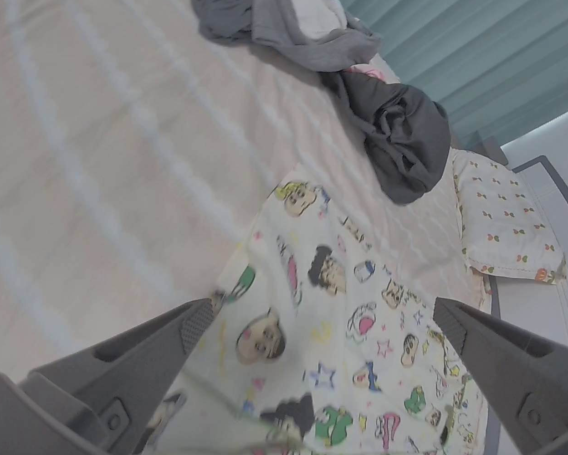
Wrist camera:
Query: Find the distance between point (x=129, y=187) and the camera.
Result: 6.9 inches from the camera.
Query: Point (x=473, y=3) — depth?
Result: Point (x=473, y=3) sits about 23.2 inches away.
Query: Point (x=401, y=64): how much farther than point (x=273, y=263)?
Result: It's 30.9 inches deeper.
Query: What's the depth of point (x=267, y=283) in this frame?
Result: 8.6 inches or so.
